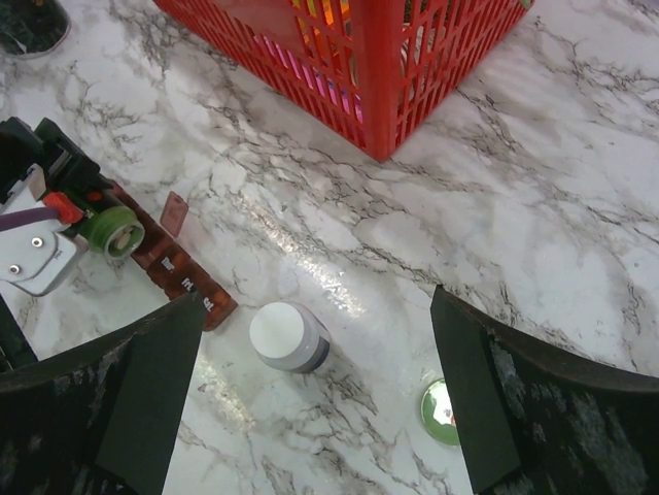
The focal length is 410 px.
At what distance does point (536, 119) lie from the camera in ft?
1.31

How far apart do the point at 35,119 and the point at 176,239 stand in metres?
0.27

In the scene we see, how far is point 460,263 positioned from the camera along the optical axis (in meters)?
0.36

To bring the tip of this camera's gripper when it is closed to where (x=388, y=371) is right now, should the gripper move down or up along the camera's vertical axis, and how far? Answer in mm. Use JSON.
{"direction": "down", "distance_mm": 83}

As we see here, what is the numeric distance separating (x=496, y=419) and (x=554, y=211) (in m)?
0.33

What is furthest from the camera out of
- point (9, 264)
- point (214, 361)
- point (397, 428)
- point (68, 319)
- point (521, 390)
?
point (68, 319)

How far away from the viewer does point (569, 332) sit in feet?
1.08

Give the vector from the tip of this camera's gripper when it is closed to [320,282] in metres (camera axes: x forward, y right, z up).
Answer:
(0.226, -0.005, -0.010)

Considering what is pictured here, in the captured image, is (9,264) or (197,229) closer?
(9,264)

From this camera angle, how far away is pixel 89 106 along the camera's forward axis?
48.9cm

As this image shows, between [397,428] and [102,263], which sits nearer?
[397,428]

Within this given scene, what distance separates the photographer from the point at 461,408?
11.8cm

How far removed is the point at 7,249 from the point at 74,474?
8.29 inches

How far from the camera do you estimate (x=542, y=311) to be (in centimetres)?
33.9

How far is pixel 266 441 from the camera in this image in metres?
0.34

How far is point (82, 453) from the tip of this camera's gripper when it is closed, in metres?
0.09

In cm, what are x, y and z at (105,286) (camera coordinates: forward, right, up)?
(40.4, -22.8, -3.7)

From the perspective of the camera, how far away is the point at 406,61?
0.952 feet

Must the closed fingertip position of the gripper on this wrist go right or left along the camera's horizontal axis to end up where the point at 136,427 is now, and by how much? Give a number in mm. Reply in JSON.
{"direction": "left", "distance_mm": 43}

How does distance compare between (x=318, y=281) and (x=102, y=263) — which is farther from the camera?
(x=102, y=263)

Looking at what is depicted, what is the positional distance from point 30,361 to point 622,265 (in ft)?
1.81

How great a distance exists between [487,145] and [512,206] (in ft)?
0.23

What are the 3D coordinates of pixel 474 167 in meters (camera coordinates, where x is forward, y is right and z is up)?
(0.392, 0.138, 0.080)

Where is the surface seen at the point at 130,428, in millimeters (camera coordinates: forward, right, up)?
(96, -49, -43)

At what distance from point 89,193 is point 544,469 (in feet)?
1.25

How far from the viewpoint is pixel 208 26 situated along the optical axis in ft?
1.39

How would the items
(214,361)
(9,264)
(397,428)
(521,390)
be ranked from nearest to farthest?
1. (521,390)
2. (9,264)
3. (397,428)
4. (214,361)
